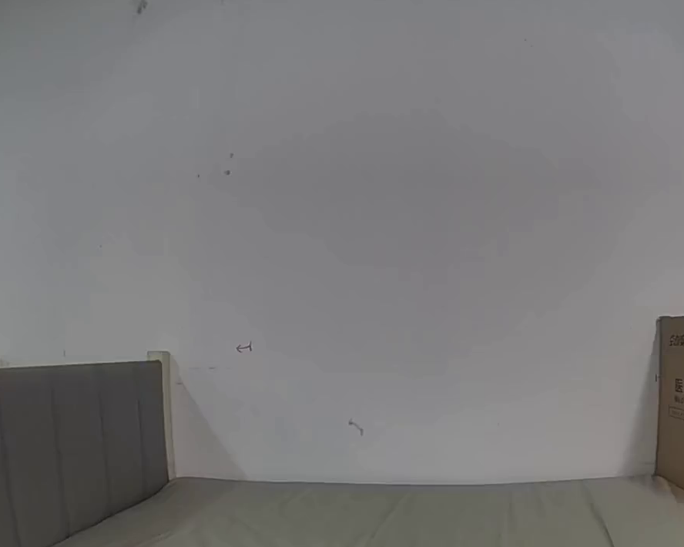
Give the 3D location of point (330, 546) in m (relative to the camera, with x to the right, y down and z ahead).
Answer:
(-0.042, 0.509, 0.722)

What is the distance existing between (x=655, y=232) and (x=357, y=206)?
91.9 centimetres

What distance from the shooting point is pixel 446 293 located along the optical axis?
3.933 feet

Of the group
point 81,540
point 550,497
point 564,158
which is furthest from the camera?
point 564,158

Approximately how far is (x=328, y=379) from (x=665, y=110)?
1434mm

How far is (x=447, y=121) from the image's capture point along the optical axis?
128.7 centimetres

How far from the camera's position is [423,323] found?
119.6cm

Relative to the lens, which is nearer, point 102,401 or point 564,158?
point 102,401

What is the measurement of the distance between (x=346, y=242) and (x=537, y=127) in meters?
0.688

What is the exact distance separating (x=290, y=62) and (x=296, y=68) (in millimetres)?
42

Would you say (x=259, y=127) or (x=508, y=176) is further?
(x=259, y=127)

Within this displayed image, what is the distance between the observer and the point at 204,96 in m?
1.455

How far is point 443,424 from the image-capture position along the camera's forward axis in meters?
1.138

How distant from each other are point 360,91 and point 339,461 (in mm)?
1131

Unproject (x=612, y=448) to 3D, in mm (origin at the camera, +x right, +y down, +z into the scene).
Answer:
(788, 498, 1038)

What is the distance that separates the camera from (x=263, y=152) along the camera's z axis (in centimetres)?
137.0

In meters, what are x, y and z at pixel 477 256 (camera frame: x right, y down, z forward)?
(0.378, -0.055, 1.202)

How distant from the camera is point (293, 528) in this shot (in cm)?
81.6

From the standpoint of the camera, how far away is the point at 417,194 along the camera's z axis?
126.1 centimetres

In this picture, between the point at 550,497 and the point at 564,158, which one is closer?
the point at 550,497

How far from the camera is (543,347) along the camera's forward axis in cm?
112.8

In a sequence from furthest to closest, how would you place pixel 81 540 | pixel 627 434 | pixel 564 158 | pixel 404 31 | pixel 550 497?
pixel 404 31 → pixel 564 158 → pixel 627 434 → pixel 550 497 → pixel 81 540

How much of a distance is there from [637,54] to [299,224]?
52.13 inches
